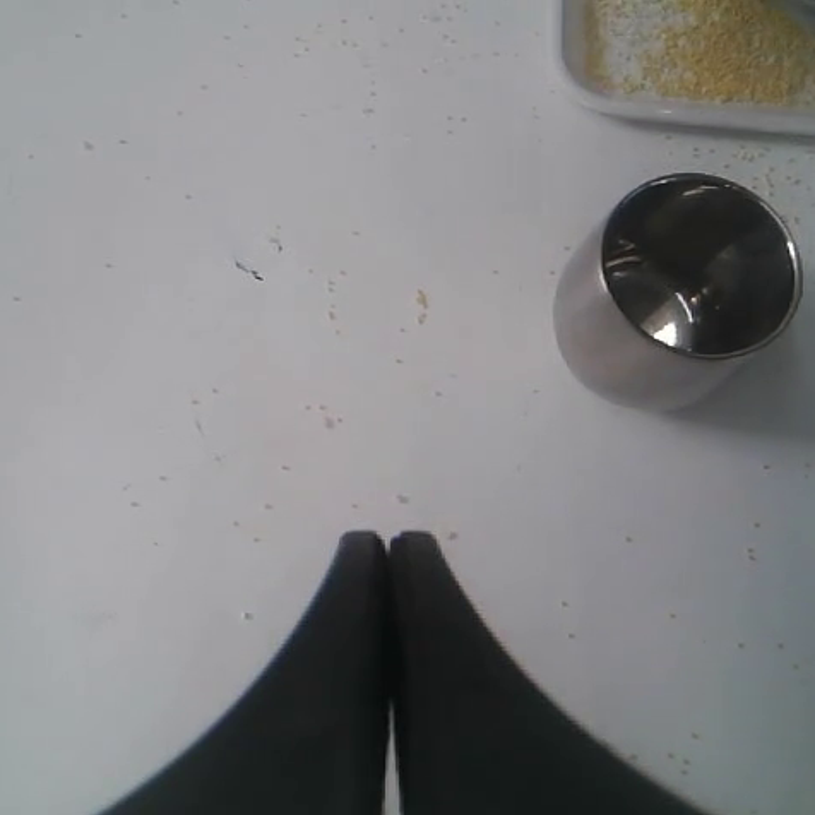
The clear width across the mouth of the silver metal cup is 2.4 in.
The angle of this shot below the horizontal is 74 degrees.
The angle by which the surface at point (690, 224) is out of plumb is 5 degrees.
